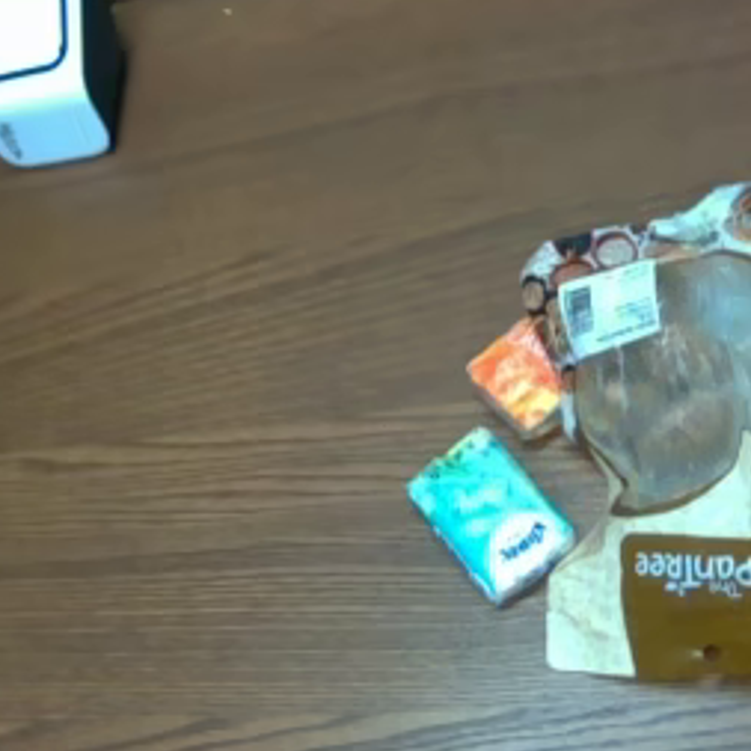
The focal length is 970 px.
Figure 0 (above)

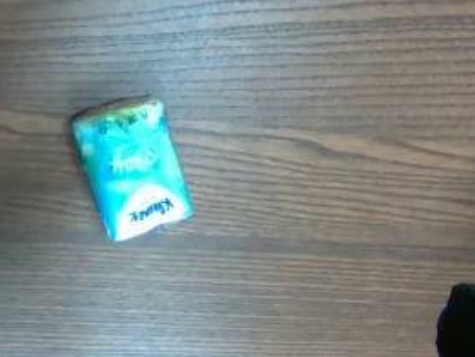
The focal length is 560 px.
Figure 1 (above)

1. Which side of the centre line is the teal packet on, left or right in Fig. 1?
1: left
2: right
1
